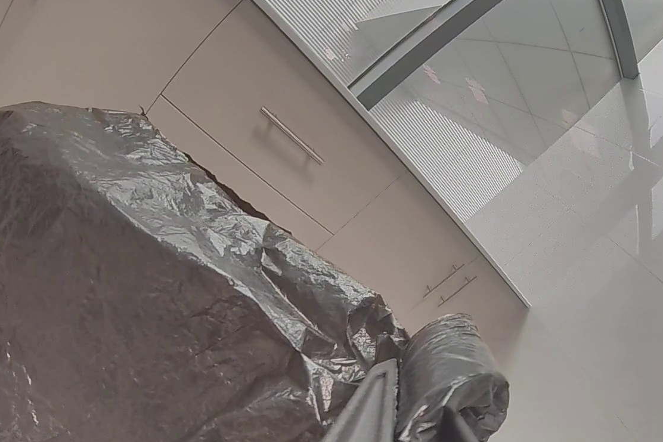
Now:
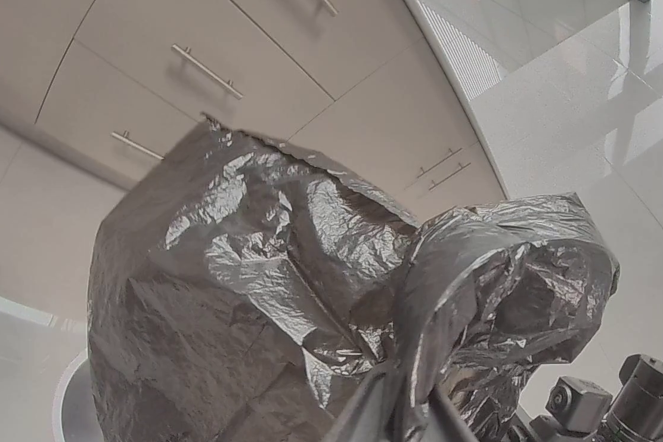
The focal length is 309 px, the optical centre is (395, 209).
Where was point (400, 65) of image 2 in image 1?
[390, 197]
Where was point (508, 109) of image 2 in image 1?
[520, 210]
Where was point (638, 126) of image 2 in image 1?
[650, 204]
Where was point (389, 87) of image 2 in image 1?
[383, 217]
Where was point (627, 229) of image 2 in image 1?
[654, 316]
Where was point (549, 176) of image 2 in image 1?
[567, 274]
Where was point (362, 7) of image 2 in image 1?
[346, 152]
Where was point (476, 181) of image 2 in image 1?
[487, 292]
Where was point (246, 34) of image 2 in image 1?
[248, 184]
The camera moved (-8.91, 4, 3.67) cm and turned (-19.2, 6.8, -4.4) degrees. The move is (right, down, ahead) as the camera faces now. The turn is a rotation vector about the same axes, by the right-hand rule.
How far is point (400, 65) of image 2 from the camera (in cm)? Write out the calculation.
Match in image 1: (390, 197)
Lens distortion: too large to triangulate
Depth ≈ 59.1 cm
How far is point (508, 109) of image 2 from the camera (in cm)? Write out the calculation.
Match in image 1: (520, 210)
Lens distortion: too large to triangulate
Depth ≈ 133.7 cm
